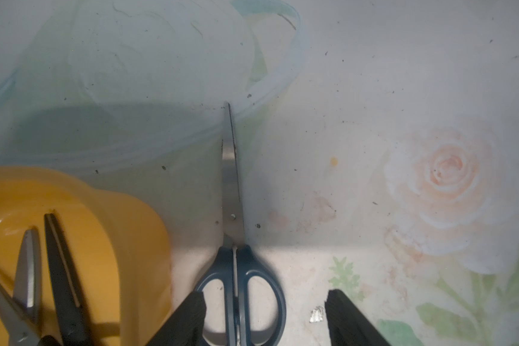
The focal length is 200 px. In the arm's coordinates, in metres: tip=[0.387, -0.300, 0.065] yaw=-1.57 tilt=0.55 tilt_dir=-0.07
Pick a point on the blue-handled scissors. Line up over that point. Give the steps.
Blue-handled scissors: at (248, 267)
Going straight down, the gripper lands at: (262, 257)
Error right in the picture ≈ -0.010 m
Error up in the picture ≈ -0.006 m
Picture right, in the arm's axes = (cos(yaw), sin(yaw)) = (cos(-1.57), sin(-1.57)) = (0.001, -1.000)
Picture up, in the arm's axes = (-sin(yaw), cos(yaw)) = (1.000, 0.001)
Move = error right × picture right + error up × picture up = -0.010 × (0.001, -1.000) + (-0.006) × (1.000, 0.001) = (-0.006, 0.010) m
Target = tip + move = (0.387, -0.300) + (-0.006, 0.010) = (0.381, -0.290) m
Distance to move = √((-0.006)² + 0.010²) = 0.012 m
Lined up before moving (within 0.02 m)? 0.012 < 0.02, so yes
